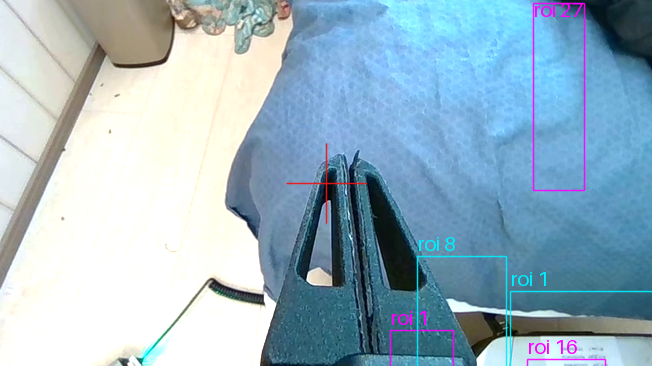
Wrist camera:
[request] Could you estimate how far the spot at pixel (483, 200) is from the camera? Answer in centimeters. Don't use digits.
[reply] Thirty-five centimetres
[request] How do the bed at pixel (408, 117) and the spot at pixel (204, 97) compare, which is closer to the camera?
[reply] The bed at pixel (408, 117)
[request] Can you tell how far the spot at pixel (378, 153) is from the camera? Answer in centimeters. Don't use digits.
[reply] Thirty-four centimetres
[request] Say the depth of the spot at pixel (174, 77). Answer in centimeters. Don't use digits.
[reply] One hundred twenty-one centimetres
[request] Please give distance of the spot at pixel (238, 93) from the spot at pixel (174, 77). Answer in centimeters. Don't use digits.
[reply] Twenty-two centimetres
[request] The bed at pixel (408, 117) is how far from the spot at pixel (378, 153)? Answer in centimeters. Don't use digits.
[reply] Four centimetres
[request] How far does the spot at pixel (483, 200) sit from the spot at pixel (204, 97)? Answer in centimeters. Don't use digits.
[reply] One hundred two centimetres
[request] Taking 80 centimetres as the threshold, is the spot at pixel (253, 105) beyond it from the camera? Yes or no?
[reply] Yes
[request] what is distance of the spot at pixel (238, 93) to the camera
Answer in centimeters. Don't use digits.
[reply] One hundred nineteen centimetres
